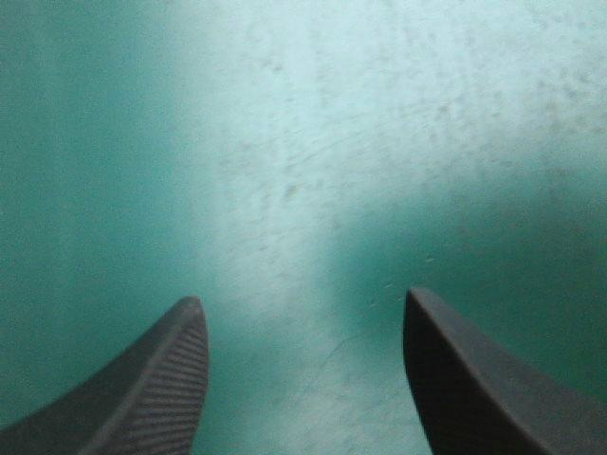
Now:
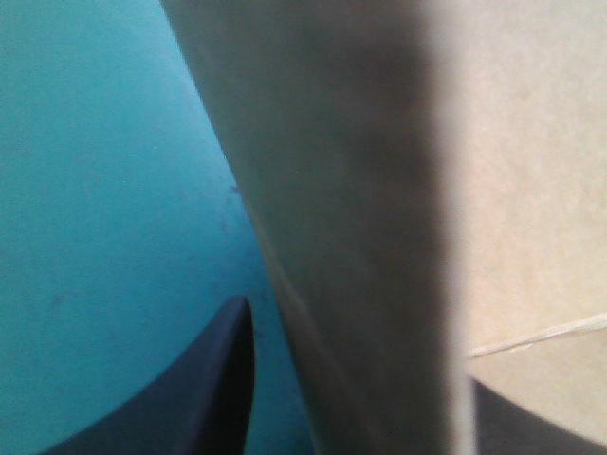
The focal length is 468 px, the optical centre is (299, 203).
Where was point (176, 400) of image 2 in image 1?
on the gripper
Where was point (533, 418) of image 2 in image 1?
on the gripper
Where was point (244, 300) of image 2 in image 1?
on the gripper
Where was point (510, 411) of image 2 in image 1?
on the gripper
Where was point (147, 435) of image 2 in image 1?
on the gripper
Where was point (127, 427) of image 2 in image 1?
on the gripper
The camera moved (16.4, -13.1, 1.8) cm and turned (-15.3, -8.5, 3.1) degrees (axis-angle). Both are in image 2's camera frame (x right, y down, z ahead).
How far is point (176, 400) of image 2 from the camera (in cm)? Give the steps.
Same point in image 1: it moves with the camera, so can't triangulate
Depth by eye ≈ 7.3 cm
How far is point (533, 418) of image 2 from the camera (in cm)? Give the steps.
Same point in image 1: it moves with the camera, so can't triangulate
Depth by eye ≈ 6.6 cm
